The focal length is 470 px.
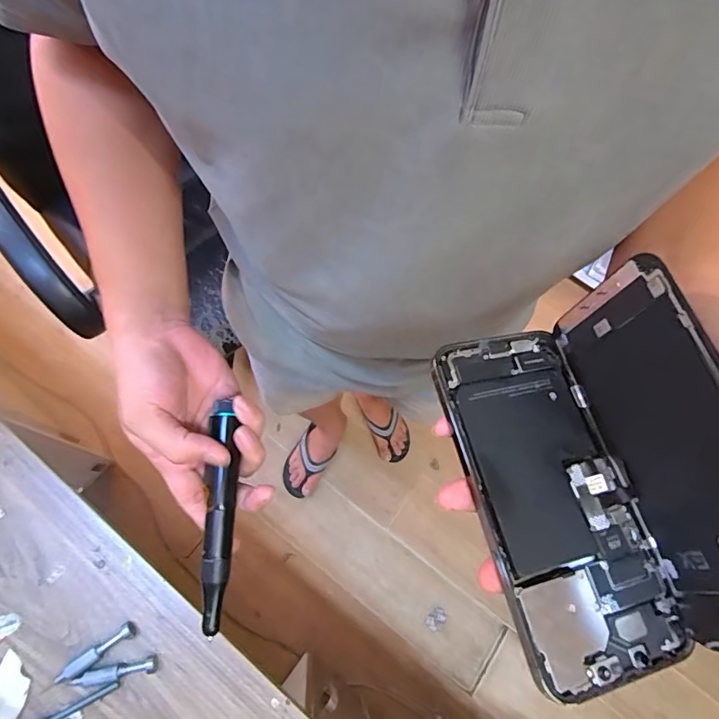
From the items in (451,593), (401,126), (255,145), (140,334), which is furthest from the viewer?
(451,593)

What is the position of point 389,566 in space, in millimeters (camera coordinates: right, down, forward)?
(84, 572, 1290)

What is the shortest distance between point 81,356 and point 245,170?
5.074 feet

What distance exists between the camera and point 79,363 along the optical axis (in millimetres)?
1520

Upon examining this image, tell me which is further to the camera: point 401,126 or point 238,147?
point 238,147

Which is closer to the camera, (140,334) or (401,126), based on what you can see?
(401,126)

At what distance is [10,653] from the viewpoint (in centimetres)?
51.0

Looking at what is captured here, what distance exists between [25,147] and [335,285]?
0.917 metres

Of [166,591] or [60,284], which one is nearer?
[166,591]

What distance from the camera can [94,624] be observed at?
1.725 feet

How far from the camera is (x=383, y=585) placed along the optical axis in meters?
1.266

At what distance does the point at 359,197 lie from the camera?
24.0 cm

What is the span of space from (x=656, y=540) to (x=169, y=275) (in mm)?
360

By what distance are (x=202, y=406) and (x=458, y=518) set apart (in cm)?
110.8

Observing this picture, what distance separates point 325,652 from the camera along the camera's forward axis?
114.4 cm

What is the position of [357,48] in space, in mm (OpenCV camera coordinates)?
(-1, -115, 173)

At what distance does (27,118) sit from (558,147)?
1.070 meters

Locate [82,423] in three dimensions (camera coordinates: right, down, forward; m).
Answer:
(-0.848, 0.195, 1.428)

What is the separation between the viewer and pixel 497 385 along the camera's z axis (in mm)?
241

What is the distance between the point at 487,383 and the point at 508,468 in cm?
4.5

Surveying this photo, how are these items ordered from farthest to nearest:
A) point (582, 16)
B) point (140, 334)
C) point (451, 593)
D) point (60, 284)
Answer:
point (451, 593), point (60, 284), point (140, 334), point (582, 16)

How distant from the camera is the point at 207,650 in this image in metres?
0.531

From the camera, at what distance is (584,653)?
0.194 meters
